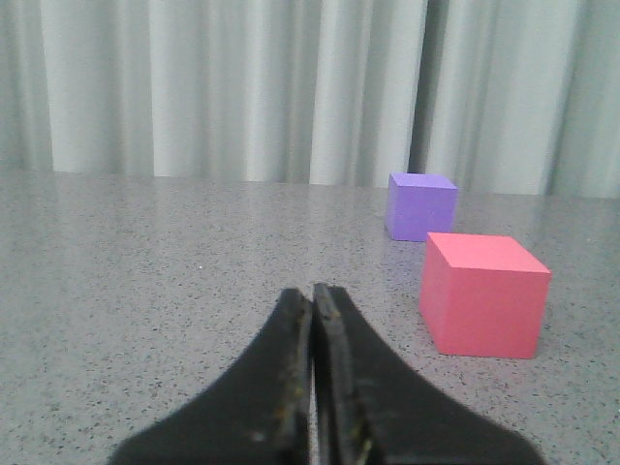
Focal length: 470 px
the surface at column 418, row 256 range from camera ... 45.8 cm
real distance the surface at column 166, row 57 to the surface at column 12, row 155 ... 29.3 cm
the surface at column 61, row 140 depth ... 68.9 cm
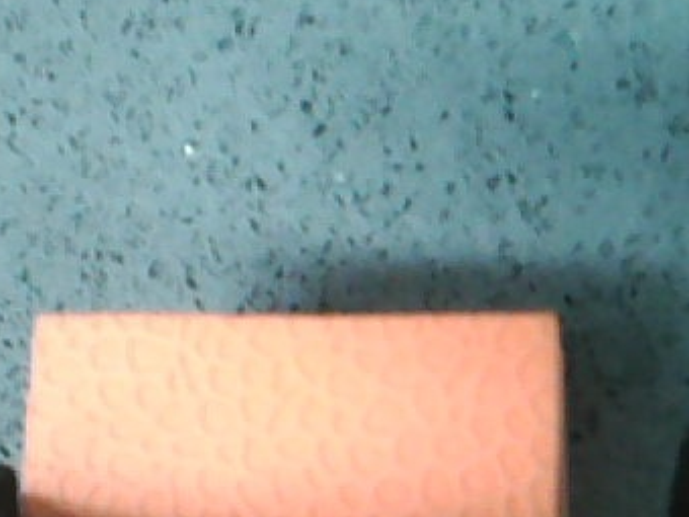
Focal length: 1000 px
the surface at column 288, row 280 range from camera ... 17.4 cm
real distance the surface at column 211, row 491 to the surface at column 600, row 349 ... 8.0 cm
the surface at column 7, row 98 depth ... 19.2 cm
